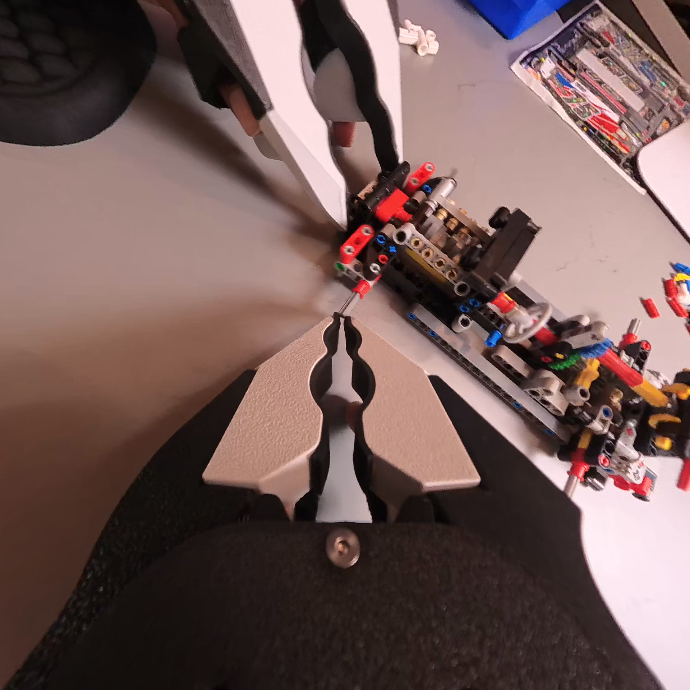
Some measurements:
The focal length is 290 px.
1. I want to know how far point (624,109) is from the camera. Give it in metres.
approximately 0.278m
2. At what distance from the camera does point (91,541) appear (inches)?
approximately 4.7in
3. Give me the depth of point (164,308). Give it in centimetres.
approximately 14.7cm
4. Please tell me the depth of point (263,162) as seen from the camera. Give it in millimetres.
approximately 180mm
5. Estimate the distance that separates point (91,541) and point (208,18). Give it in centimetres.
approximately 20.3cm
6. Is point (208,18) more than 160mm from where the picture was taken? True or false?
false
